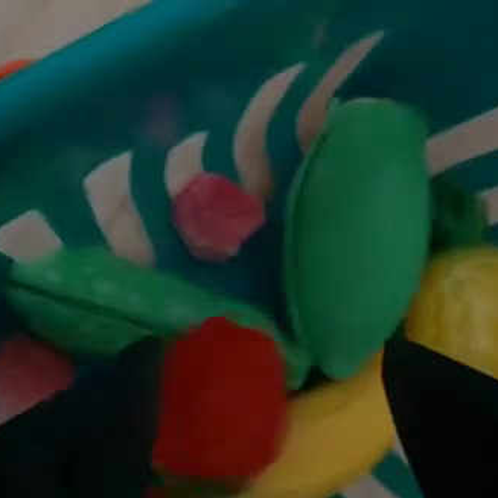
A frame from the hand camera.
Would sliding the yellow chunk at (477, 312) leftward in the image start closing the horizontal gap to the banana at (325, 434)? yes
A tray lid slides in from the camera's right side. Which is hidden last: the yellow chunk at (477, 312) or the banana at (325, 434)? the banana
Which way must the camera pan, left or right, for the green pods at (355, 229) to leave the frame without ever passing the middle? left
